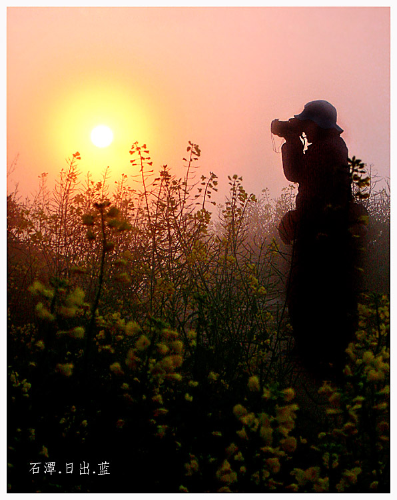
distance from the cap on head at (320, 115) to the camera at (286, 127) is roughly 0.21 m
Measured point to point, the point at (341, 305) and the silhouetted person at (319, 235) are 0.45 m apart.
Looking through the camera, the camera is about 3.86 m away.
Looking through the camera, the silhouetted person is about 3.88 m away.
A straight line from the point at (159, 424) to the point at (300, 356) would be 1.04 m long.
